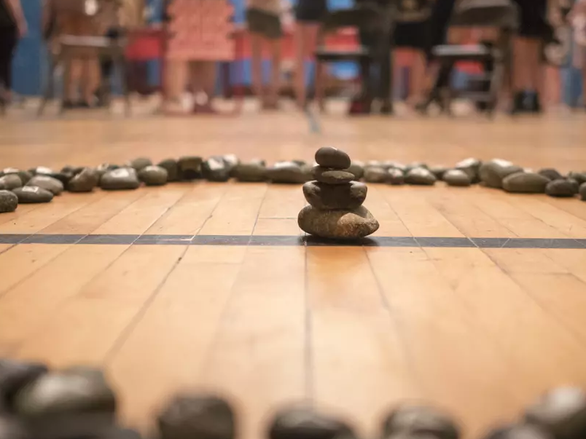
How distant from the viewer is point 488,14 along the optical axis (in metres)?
6.91

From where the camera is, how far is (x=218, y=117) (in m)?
6.94

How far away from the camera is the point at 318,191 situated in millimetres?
1800

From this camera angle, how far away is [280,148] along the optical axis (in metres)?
3.94

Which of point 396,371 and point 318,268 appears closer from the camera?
point 396,371

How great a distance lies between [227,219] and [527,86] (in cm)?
686

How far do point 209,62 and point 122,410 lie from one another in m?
6.70

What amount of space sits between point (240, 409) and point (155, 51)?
37.4 ft

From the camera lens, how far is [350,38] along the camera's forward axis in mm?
11599

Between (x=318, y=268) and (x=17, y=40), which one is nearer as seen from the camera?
(x=318, y=268)

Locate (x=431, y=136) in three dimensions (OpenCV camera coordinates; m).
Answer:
(0.88, -0.53, 4.96)

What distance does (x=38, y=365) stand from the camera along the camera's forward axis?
91 cm

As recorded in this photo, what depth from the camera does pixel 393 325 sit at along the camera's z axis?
1170 mm

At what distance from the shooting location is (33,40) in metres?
14.4

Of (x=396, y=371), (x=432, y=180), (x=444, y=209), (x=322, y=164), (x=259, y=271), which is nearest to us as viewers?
(x=396, y=371)

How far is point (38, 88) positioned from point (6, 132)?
1002 cm

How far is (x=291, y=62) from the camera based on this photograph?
1288 cm

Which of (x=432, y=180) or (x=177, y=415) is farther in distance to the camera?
(x=432, y=180)

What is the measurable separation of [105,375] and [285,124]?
5124 mm

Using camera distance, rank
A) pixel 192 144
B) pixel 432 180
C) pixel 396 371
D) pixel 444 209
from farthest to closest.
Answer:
pixel 192 144 > pixel 432 180 > pixel 444 209 > pixel 396 371

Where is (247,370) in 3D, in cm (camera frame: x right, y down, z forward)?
(-6, 19, 99)

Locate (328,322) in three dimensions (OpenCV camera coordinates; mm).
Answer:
(53, 155, 1179)

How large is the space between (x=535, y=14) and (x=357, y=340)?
7166mm
